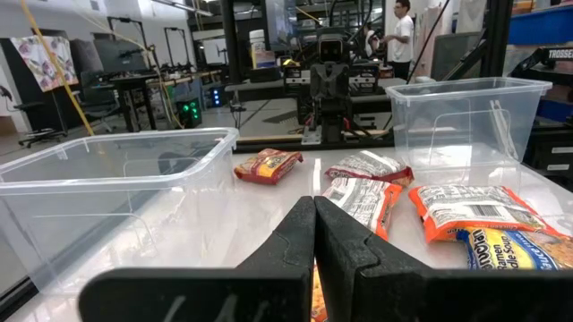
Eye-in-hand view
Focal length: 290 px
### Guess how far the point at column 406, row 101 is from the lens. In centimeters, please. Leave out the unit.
52.6

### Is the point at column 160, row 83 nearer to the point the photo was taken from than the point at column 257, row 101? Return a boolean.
false

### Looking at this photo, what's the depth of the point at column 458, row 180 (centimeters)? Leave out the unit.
52.6

